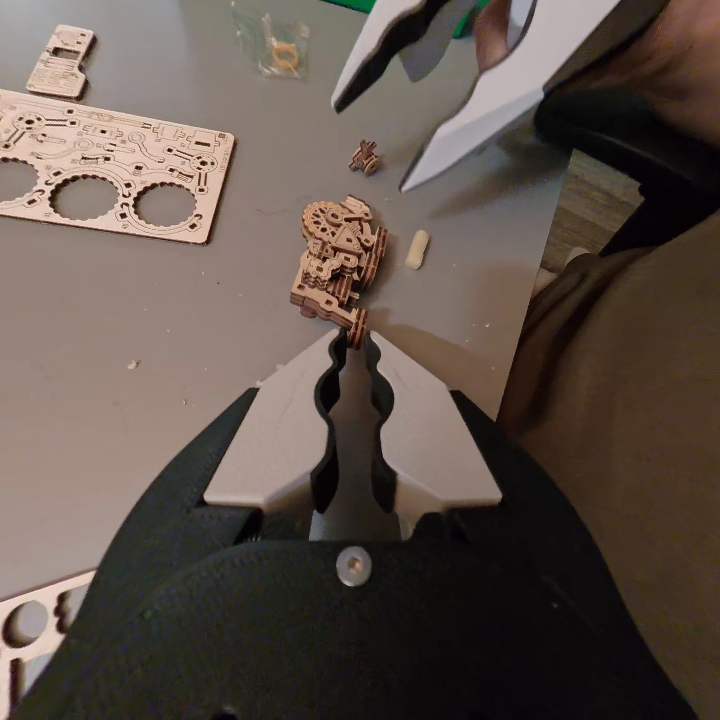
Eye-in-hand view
In terms of distance from the camera, does the spot at (19, 535) exceed the spot at (325, 705)? -> yes
For this image, is the camera closer to the spot at (531, 258) or not, when compared with the spot at (485, 622)? -> no
Give the depth of the spot at (195, 302) relative to the camera. [mm] -> 164 mm
Is the spot at (212, 562) more distant from the camera than 30 mm? -> yes
Camera distance of the spot at (225, 233) in mm? -> 181 mm
